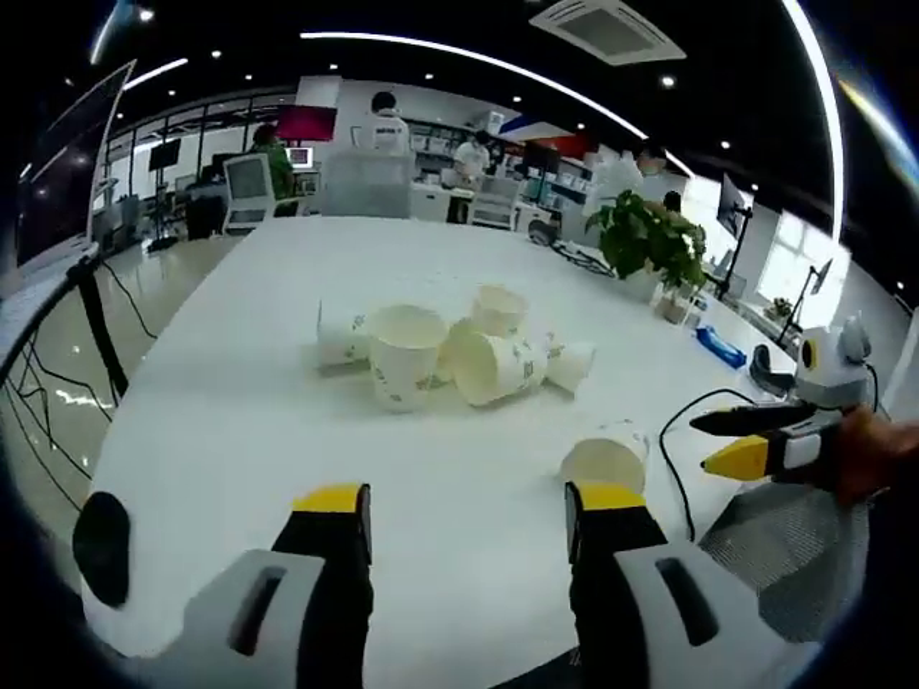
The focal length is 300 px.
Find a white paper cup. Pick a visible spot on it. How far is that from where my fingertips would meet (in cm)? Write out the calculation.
Where the fingertips would meet: pixel (460, 461), depth ~ 12.4 cm
White paper cup: pixel (569, 359), depth ~ 32.9 cm
Forward = object depth - fingertip depth = 32.9 - 12.4 = 20.5 cm
Right of the fingertips ~ 11.8 cm
Down from the fingertips ~ -3.4 cm
Straight-line distance = sqrt(forward**2 + right**2 + down**2) = sqrt(20.5**2 + 11.8**2 + (-3.4)**2) = 23.9 cm
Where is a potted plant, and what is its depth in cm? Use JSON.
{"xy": [649, 243], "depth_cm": 67.4}
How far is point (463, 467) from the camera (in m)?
0.243
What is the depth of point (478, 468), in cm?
24.5
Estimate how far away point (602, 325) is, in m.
0.573
